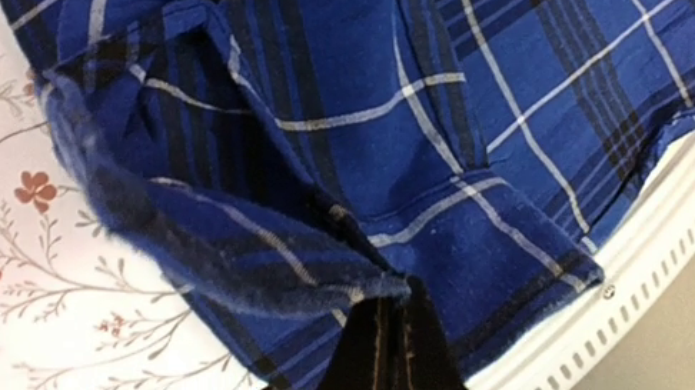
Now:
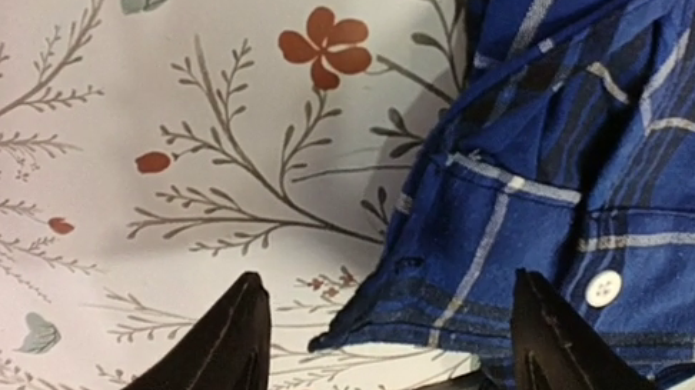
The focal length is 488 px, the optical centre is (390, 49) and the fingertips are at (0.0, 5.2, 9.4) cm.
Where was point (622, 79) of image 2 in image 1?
[200, 93]
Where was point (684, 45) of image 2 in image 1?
[239, 52]
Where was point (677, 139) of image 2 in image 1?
[318, 143]
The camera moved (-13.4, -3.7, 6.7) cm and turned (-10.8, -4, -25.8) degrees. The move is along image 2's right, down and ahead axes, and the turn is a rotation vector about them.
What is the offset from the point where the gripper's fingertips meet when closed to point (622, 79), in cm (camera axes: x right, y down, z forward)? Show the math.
Same point in image 1: (200, 93)
Lens distortion: too large to triangulate
Depth ≈ 11.0 cm
Right of the camera ≈ 5.7 cm
Down from the camera ≈ 0.7 cm
Offset = (right, down, depth) − fingertips = (5.7, 0.7, 11.0) − (0.0, 5.2, 9.4) = (5.7, -4.5, 1.6) cm
Would closing now pinch that exact spot? no
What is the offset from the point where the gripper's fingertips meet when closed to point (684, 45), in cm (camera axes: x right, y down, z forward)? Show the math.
Same point in image 1: (239, 52)
Lens distortion: too large to triangulate
Depth ≈ 10.5 cm
Right of the camera ≈ 7.2 cm
Down from the camera ≈ -0.1 cm
Offset = (right, down, depth) − fingertips = (7.2, -0.1, 10.5) − (0.0, 5.2, 9.4) = (7.2, -5.3, 1.1) cm
Would closing now pinch that exact spot? no
